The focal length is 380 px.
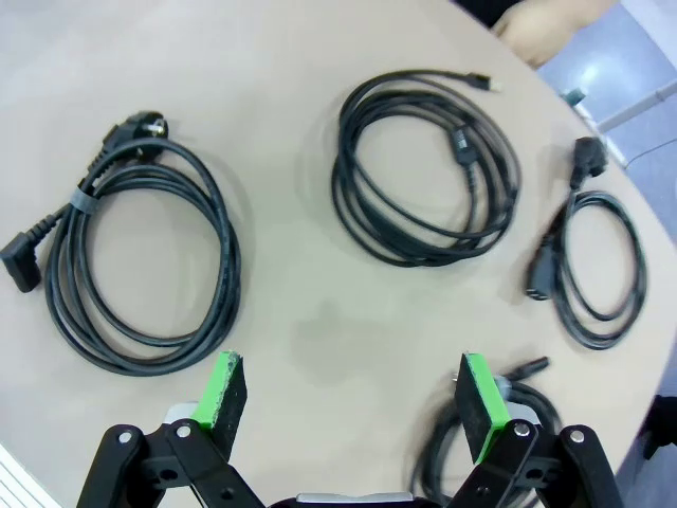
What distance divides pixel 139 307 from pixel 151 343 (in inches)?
1.09

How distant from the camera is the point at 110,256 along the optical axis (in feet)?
0.80

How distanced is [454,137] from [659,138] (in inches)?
85.70

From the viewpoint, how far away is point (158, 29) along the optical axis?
0.27 metres

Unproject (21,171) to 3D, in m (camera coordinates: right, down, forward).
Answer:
(-0.267, -0.076, 0.233)

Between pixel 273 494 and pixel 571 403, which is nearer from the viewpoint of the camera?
pixel 273 494

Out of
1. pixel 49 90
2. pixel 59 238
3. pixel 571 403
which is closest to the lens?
pixel 59 238

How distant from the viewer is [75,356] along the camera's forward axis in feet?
0.76

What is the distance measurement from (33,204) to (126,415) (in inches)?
7.15

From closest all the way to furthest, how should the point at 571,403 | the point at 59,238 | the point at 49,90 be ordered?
the point at 59,238 → the point at 49,90 → the point at 571,403

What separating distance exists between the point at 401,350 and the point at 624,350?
0.855ft

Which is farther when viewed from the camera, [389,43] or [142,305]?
[389,43]

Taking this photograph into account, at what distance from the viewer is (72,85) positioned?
9.77 inches

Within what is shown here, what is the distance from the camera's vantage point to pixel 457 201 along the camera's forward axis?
29.6 cm

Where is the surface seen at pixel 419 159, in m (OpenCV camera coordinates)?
(0.063, -0.083, 0.294)

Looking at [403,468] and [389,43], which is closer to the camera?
[403,468]

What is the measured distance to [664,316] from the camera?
338mm

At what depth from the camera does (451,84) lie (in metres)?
0.31

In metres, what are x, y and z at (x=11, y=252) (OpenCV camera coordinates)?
(-0.225, -0.007, 0.191)

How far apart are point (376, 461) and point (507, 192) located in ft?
0.79

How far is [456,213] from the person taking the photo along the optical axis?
29.5 cm

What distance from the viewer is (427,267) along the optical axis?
285mm

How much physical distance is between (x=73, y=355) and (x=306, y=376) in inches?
6.98
